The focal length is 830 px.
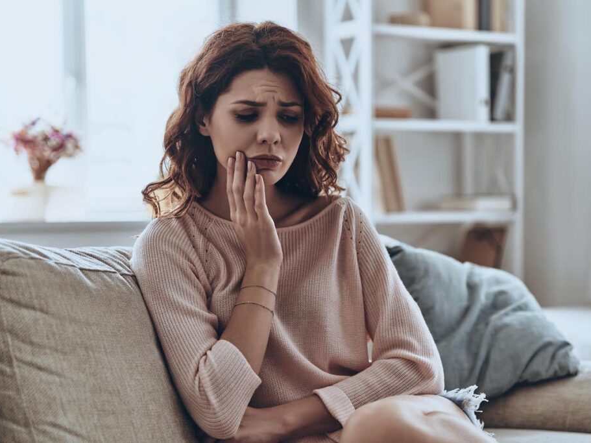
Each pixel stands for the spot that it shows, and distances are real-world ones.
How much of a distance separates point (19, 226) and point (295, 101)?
163 cm

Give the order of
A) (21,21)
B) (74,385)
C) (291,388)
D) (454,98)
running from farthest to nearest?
(454,98) → (21,21) → (291,388) → (74,385)

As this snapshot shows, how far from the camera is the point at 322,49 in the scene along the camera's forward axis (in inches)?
138

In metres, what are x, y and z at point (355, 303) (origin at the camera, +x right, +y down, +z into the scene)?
(0.11, 0.15, 1.46)

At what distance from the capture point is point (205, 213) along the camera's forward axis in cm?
146

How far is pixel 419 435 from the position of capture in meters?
1.13

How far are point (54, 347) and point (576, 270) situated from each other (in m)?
3.03

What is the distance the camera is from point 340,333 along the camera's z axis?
1.44 m

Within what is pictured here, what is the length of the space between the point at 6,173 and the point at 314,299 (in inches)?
76.6

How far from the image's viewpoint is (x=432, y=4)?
12.0 feet

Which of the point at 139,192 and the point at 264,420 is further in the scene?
the point at 139,192

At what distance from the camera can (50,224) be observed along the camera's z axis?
2.81 meters

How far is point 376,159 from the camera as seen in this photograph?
3.47 meters

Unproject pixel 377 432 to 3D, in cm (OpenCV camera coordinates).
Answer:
(11, 29, 114)

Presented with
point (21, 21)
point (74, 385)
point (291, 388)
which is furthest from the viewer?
point (21, 21)

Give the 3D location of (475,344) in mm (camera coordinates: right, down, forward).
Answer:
(399, 272, 1831)

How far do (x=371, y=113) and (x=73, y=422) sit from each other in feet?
7.75

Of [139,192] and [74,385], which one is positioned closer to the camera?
[74,385]

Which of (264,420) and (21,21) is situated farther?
(21,21)

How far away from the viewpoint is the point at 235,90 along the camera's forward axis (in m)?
1.39

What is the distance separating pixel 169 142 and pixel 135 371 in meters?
0.45

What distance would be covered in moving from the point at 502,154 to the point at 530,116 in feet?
0.73

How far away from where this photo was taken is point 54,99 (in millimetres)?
3141
